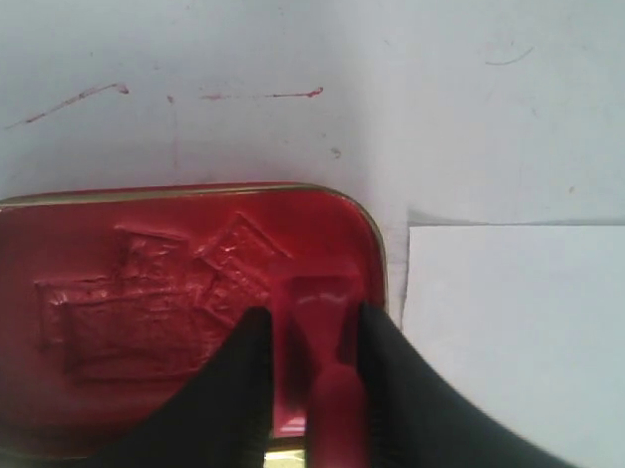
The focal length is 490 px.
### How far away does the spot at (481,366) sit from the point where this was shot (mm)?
188 mm.

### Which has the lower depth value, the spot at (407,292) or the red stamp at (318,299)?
The red stamp at (318,299).

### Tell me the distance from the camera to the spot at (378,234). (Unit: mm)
157 mm.

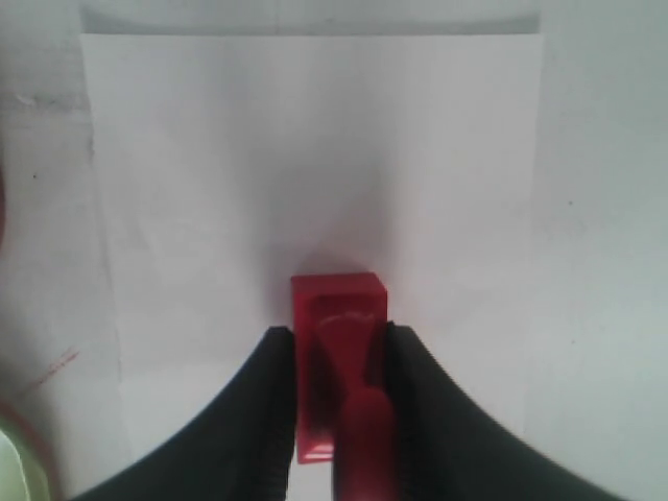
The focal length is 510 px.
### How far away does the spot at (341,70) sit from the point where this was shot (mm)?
117 mm.

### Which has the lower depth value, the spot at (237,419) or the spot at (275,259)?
The spot at (237,419).

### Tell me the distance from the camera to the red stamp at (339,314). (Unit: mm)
111 mm.

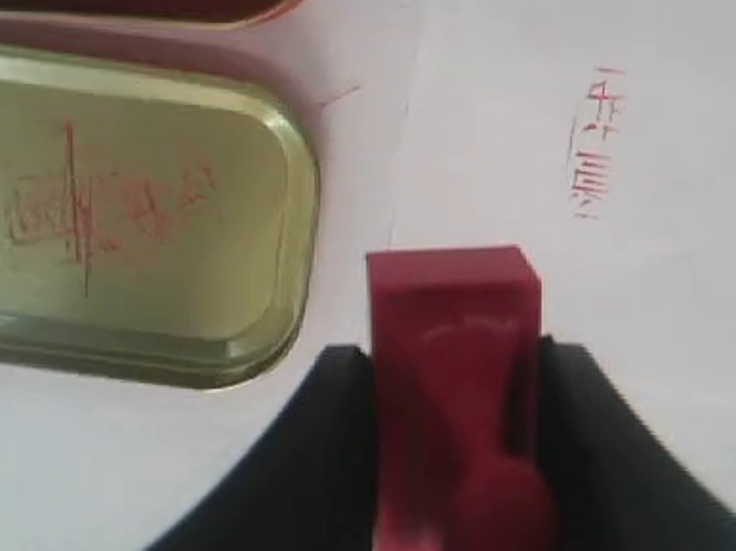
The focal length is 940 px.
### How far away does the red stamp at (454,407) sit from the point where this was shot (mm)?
110 mm.

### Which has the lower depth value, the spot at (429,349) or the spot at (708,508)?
The spot at (708,508).

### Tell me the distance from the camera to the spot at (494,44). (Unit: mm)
233 mm.

